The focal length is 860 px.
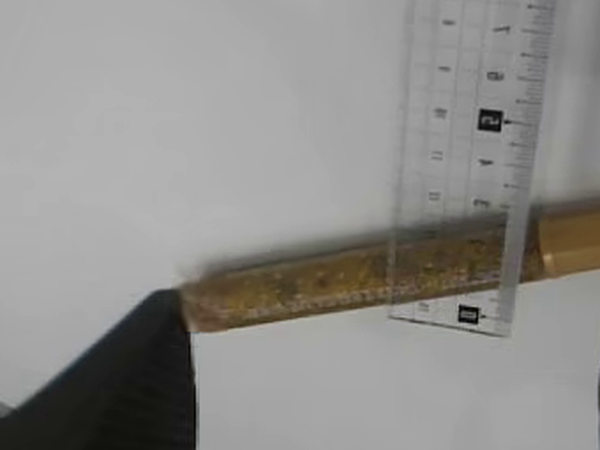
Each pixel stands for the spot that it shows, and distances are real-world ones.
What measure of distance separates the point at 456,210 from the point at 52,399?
11.5 cm

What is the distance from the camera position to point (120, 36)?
0.692ft

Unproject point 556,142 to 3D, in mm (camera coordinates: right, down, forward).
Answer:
(58, -18, 191)

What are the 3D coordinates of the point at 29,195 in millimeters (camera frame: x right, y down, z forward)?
(-72, -9, 245)

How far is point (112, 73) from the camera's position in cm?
21.7

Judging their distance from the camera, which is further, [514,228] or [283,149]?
[283,149]

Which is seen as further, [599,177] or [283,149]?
[283,149]

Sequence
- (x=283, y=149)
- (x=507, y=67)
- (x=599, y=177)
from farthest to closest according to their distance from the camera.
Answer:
(x=283, y=149) > (x=599, y=177) > (x=507, y=67)

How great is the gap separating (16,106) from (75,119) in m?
0.016

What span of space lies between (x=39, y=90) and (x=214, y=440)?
11.6 centimetres

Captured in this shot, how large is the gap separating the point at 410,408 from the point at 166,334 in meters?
0.148

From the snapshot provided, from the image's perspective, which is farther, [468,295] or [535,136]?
[468,295]

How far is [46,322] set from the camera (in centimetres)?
26.8

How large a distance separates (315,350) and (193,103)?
77mm

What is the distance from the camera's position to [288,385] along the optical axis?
25.3 centimetres

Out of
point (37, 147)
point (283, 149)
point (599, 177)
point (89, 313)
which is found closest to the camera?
point (599, 177)

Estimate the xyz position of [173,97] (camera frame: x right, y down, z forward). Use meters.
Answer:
(-0.031, -0.031, 0.215)

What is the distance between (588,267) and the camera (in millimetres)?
191

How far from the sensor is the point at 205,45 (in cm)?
20.5

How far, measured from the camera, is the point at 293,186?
21.8cm

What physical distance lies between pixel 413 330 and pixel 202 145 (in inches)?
2.88

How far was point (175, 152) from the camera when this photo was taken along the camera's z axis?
22.3 cm

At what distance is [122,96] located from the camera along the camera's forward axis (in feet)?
0.721
